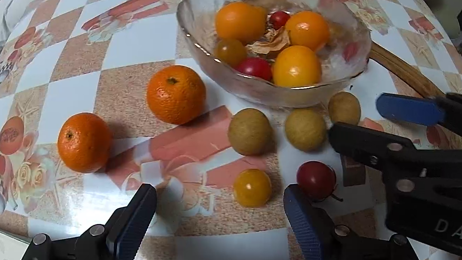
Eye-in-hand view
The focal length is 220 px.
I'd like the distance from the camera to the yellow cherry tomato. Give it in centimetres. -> 10.7 centimetres.
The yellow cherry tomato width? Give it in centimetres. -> 2.0 centimetres.
